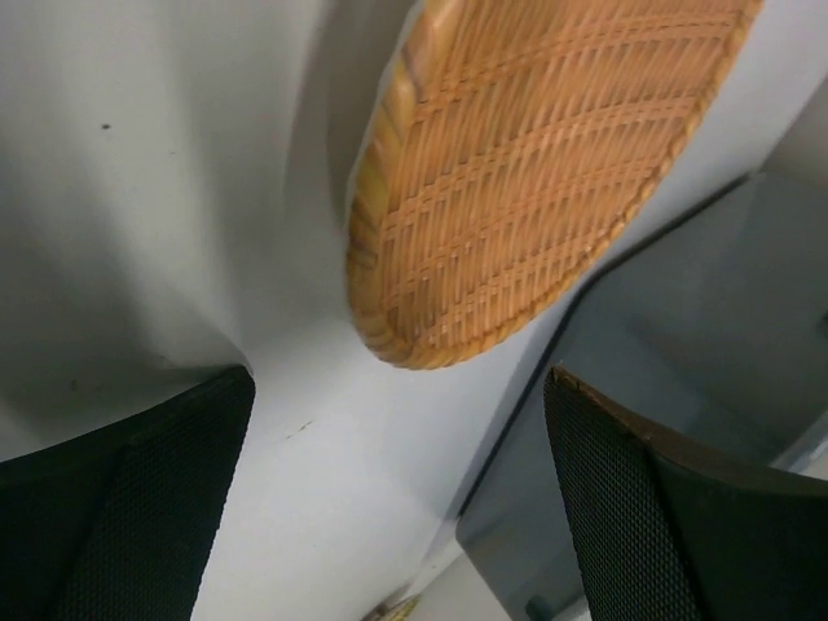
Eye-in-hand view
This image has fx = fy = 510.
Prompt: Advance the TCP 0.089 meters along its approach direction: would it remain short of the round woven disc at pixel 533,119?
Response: no

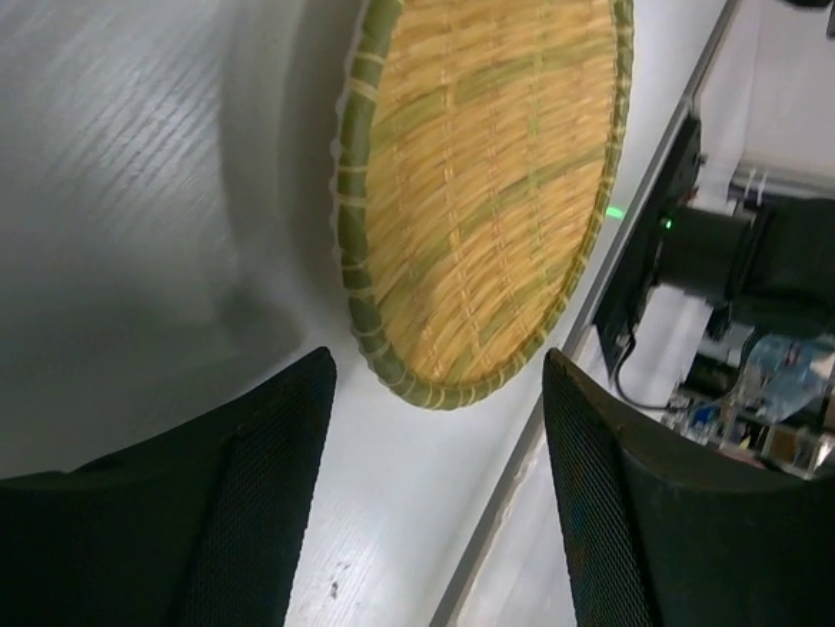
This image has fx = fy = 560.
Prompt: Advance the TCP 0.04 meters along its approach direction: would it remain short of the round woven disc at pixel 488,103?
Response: yes

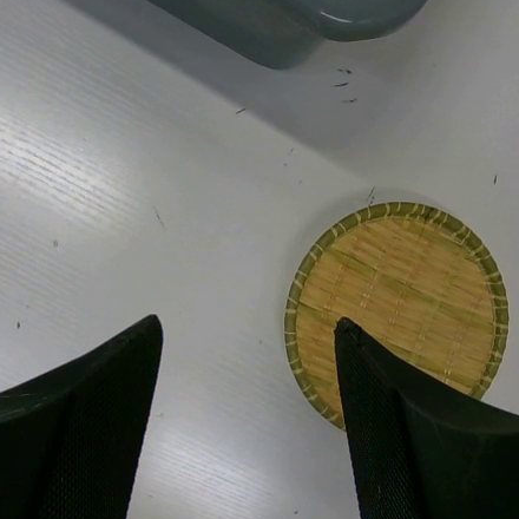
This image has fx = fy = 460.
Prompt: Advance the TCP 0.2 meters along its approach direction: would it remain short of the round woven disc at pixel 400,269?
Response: no

